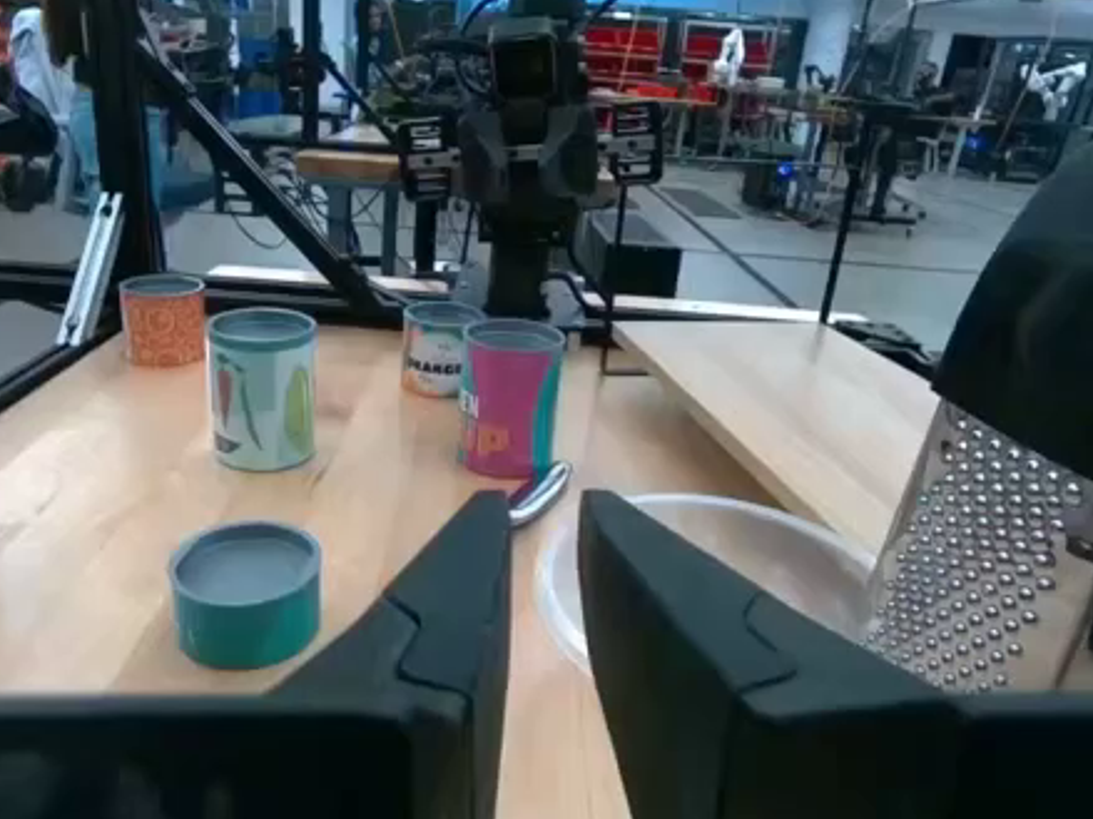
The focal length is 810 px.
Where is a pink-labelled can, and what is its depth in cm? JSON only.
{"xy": [514, 347], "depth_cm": 51.7}
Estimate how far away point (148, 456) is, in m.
0.499
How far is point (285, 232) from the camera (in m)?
0.745
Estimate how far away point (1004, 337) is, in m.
0.175
